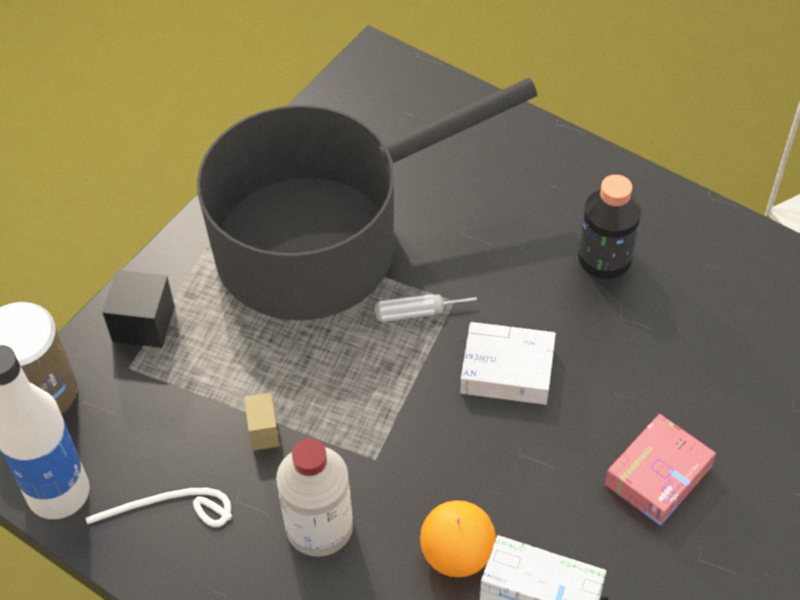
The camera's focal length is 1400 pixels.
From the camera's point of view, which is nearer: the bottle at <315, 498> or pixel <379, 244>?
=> It looks like the bottle at <315, 498> is nearer.
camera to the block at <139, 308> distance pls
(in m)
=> Around 1.40 m.
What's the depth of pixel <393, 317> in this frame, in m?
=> 1.44 m or so.
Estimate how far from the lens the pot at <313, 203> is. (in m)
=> It's roughly 1.54 m from the lens.
